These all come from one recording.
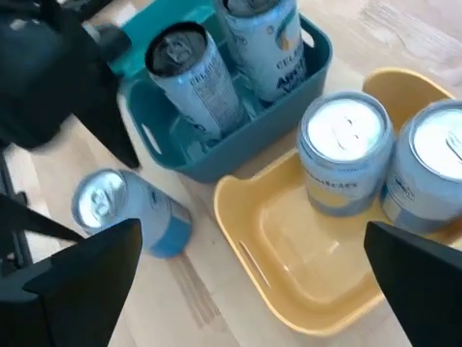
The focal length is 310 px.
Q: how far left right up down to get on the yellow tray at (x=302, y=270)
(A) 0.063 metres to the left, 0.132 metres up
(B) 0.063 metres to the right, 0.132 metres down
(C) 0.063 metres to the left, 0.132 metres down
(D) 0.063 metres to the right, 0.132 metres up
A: (B)
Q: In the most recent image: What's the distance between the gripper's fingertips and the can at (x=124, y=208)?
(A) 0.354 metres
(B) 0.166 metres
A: (B)
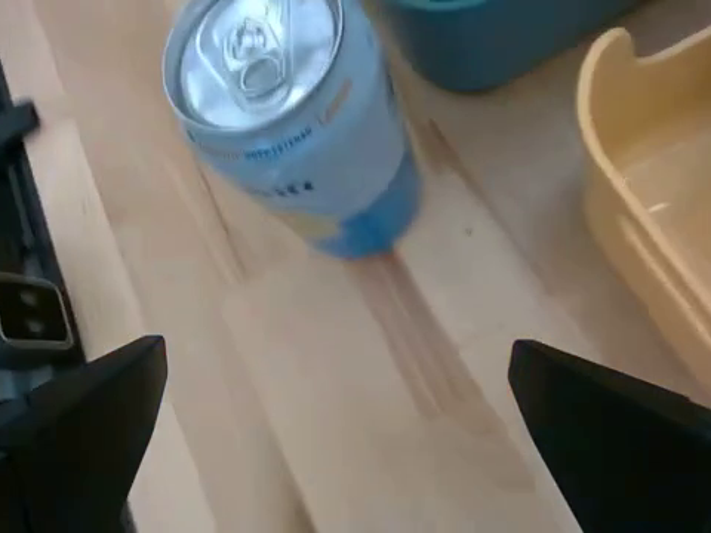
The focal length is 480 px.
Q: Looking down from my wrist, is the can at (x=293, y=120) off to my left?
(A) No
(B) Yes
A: (B)
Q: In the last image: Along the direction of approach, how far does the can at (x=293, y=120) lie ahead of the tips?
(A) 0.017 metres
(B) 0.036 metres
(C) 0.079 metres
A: (B)
